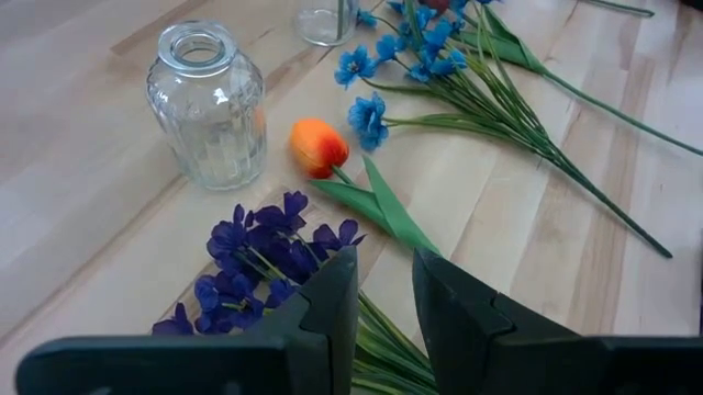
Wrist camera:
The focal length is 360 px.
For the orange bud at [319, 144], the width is 4 centimetres.
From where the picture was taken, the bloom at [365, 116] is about 26 centimetres away.
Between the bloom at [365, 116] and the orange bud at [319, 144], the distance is 5 centimetres.
